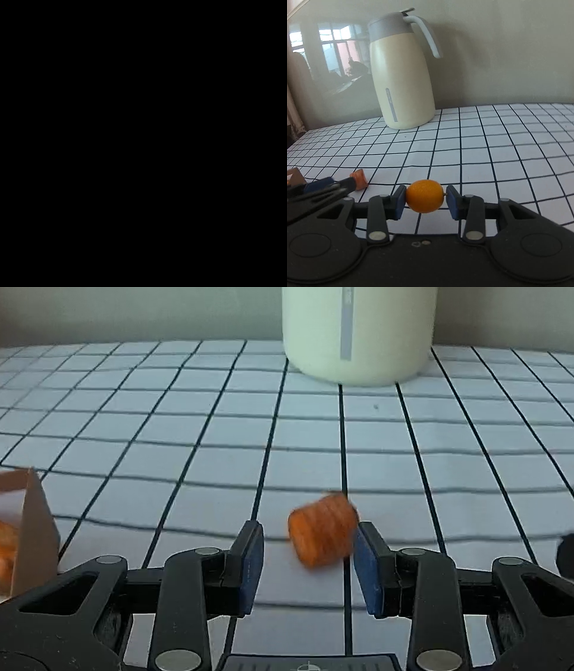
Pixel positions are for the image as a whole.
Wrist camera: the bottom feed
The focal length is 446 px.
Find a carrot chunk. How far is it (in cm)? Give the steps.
Pixel: (323, 538)
Edge pixels: (312, 502), (339, 562)
Apparent size = sqrt((339 - 312)**2 + (562 - 502)**2) = 66 px
Real size ~ 3.0 cm
Depth = focal length * real size / apparent size = 446 * 3.0 / 66 = 20.3 cm
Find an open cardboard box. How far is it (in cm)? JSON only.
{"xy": [33, 538], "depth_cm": 15.5}
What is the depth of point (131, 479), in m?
0.250
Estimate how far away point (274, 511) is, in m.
0.229
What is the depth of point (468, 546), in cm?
20.4
